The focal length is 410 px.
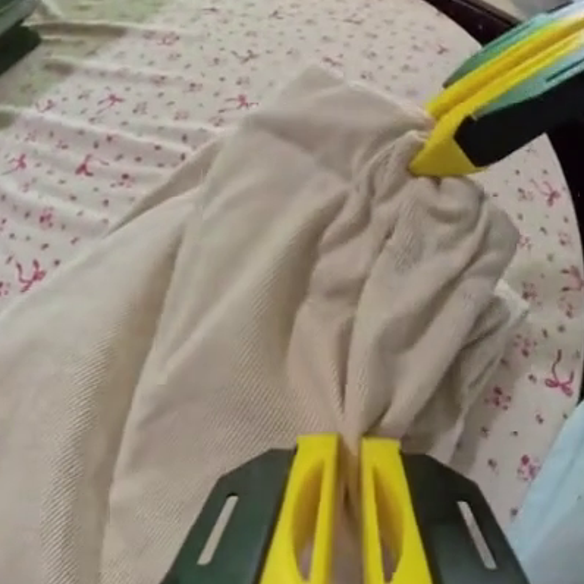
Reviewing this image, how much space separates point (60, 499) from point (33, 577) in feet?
0.14

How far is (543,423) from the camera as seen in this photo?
193 millimetres

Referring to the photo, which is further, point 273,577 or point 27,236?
point 27,236

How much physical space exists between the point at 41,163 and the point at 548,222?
371 mm

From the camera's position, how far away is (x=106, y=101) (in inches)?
13.01

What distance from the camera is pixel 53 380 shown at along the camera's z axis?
0.19 meters

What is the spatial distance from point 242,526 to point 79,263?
0.20 meters

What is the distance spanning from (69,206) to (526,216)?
0.31m

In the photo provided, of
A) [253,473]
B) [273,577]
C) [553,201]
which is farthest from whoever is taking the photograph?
[553,201]

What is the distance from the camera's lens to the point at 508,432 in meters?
0.19

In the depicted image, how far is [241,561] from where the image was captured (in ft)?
0.23

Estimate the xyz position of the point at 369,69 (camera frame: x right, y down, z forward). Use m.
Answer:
(0.058, -0.196, 0.343)

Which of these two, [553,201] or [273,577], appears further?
[553,201]

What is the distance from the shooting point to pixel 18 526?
0.16m

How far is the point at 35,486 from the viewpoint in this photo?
167 millimetres

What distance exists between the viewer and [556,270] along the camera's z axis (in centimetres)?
24.4

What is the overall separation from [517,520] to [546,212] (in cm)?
21.5

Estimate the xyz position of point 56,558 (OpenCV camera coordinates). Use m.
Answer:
(-0.115, 0.110, 0.148)

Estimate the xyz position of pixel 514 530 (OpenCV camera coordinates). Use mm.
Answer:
(114, 115, 164)

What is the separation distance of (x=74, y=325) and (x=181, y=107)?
0.637ft

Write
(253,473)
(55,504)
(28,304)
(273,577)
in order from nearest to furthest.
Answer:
1. (273,577)
2. (253,473)
3. (55,504)
4. (28,304)

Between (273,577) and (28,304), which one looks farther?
(28,304)

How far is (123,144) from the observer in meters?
0.30
